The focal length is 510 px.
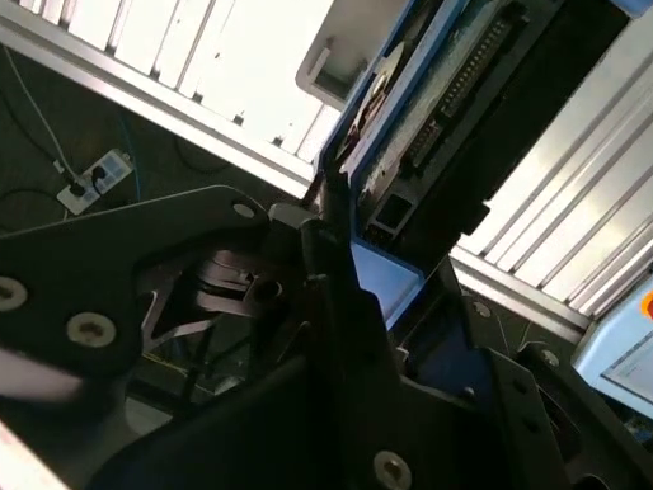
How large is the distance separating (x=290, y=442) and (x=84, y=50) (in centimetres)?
45.9

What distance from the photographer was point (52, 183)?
1.414m

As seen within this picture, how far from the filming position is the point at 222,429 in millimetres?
67

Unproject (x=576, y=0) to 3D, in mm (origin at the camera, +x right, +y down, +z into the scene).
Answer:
(45, -45, 90)

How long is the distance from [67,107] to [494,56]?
1430 mm

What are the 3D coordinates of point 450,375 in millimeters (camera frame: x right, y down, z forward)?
(27, 29, 109)

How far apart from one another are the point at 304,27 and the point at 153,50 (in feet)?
0.427

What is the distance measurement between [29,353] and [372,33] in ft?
1.329

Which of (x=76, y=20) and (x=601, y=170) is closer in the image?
(x=76, y=20)

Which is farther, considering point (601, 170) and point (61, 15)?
point (601, 170)

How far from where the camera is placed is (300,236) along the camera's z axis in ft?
0.365

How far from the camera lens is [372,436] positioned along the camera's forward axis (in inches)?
2.63

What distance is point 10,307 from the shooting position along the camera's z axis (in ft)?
0.210

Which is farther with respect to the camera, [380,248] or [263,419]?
[380,248]

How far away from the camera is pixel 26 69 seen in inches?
49.98

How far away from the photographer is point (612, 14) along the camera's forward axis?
0.297ft

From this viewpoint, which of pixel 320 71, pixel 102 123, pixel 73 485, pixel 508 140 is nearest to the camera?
pixel 73 485

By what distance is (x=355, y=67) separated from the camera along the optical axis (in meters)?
0.422

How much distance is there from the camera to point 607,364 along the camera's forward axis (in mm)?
546

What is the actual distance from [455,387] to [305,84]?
0.375 meters

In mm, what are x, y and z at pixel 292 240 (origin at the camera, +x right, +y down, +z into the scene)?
(-7, -1, 112)

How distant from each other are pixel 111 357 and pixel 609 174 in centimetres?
51.1

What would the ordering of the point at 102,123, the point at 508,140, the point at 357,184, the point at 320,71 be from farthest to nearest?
the point at 102,123
the point at 320,71
the point at 357,184
the point at 508,140
